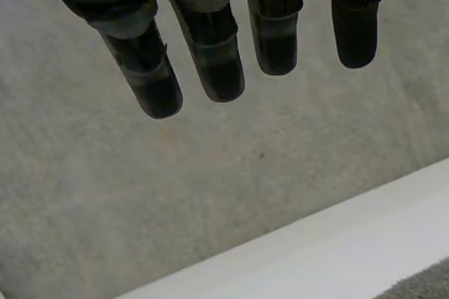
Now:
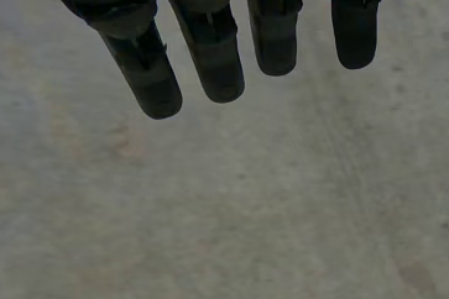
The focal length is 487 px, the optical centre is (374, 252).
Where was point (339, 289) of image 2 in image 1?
[343, 97]
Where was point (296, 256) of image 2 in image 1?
[301, 58]
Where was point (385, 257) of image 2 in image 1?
[390, 68]
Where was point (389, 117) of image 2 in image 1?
out of view
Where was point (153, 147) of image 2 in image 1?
out of view
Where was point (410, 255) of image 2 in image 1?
[414, 68]
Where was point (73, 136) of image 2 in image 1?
out of view
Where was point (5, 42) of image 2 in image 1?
out of view
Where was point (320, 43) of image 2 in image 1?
out of view
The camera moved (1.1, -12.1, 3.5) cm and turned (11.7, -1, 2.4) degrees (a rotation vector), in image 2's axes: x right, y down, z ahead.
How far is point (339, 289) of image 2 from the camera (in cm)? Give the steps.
In image 1: (343, 97)
Lens distortion: small
Corrected for the turn = (343, 97) rotated by (-11.7, 1, -2.4) degrees = (349, 202)
Parallax in y = 202 - 289 = -87 px
Pixels from centre = 202 - 252 = -50 px
Depth = (focal length * move down - pixels from centre * move ahead) / parallax = (487 * (-12.1) - (-50) * 3.5) / (-87) = (-5892.7 - (-175)) / (-87) = -5717.7 / (-87) = 65.7 cm
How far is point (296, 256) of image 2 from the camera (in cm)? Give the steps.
In image 1: (301, 58)
Lens distortion: small
Corrected for the turn = (301, 58) rotated by (-11.7, 1, -2.4) degrees = (308, 169)
Parallax in y = 169 - 256 = -87 px
Pixels from centre = 169 - 252 = -83 px
Depth = (focal length * move down - pixels from centre * move ahead) / parallax = (487 * (-12.1) - (-83) * 3.5) / (-87) = (-5892.7 - (-290.5)) / (-87) = -5602.2 / (-87) = 64.4 cm
